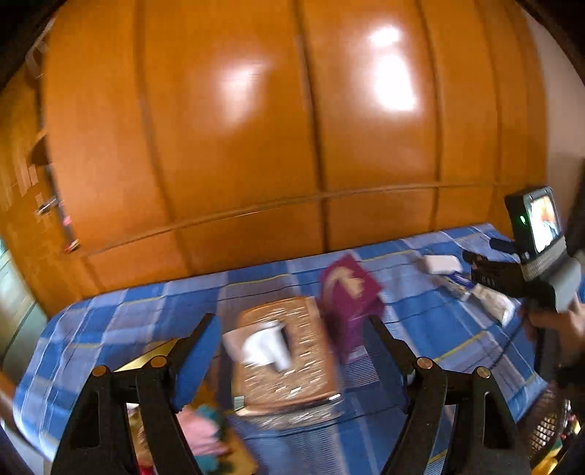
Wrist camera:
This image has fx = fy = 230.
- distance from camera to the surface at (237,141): 0.451 m.
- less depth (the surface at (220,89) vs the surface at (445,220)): The surface at (220,89).
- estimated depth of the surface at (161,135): 0.404 m.
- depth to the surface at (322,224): 0.596 m.
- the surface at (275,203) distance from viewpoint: 0.545 m.
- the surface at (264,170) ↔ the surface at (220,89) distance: 0.225 m.
